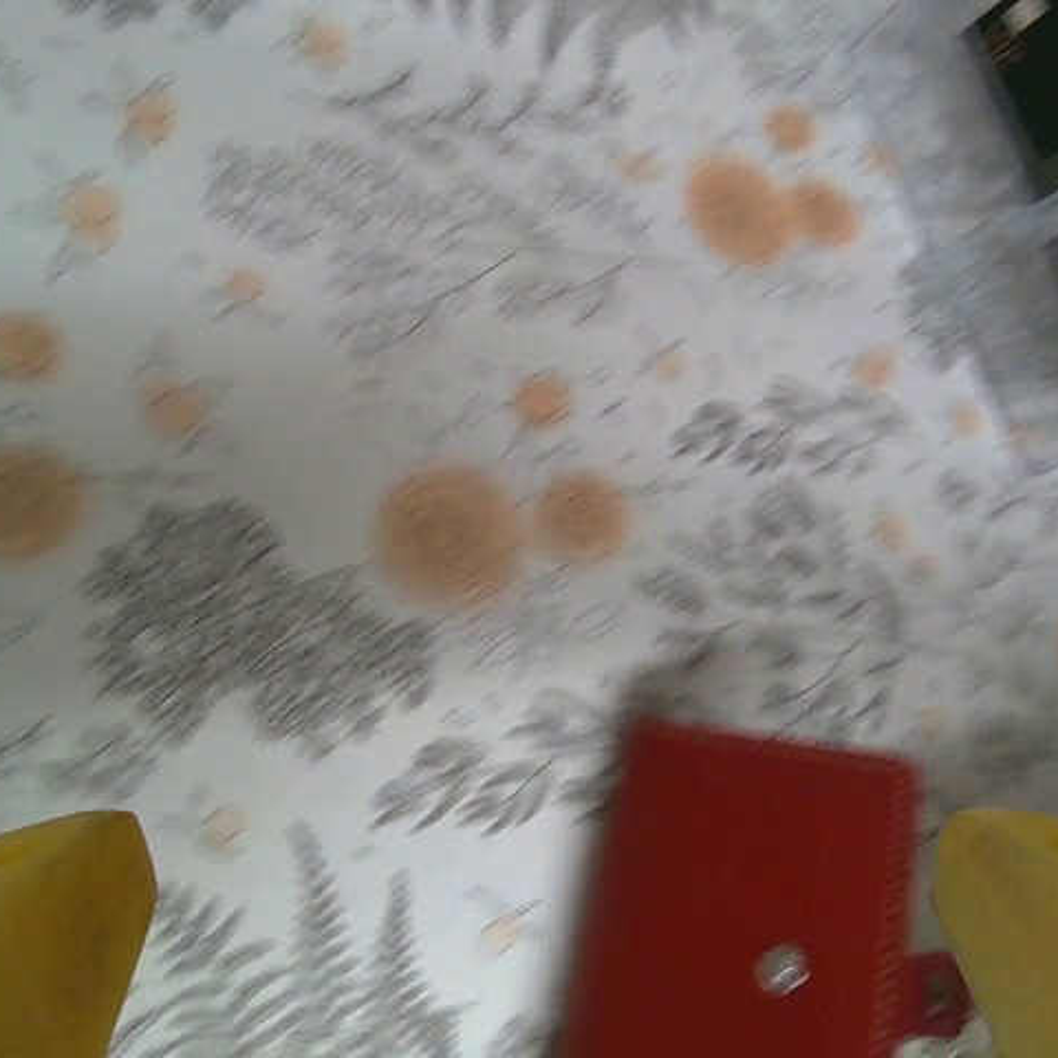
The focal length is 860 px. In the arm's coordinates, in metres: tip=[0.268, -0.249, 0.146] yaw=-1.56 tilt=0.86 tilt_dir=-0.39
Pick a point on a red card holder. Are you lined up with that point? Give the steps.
Red card holder: pixel (743, 926)
Where the gripper would land if lowered vertically: (349, 831)
Offset right in the image ≈ 0.084 m
Offset up in the image ≈ -0.022 m
Image right, in the arm's axes = (cos(yaw), sin(yaw)) = (cos(-1.56), sin(-1.56)) = (0.011, -1.000)
Image up, in the arm's axes = (-sin(yaw), cos(yaw)) = (1.000, 0.011)
Move = offset right · image right + offset up · image up = 0.084 · (0.011, -1.000) + (-0.022) · (1.000, 0.011) = (-0.021, -0.084) m
Target = tip + move = (0.268, -0.249) + (-0.021, -0.084) = (0.247, -0.333) m
Length of the move = √((-0.021)² + (-0.084)²) = 0.087 m
Lined up (within 0.02 m)? 0.087 ≥ 0.02, so no
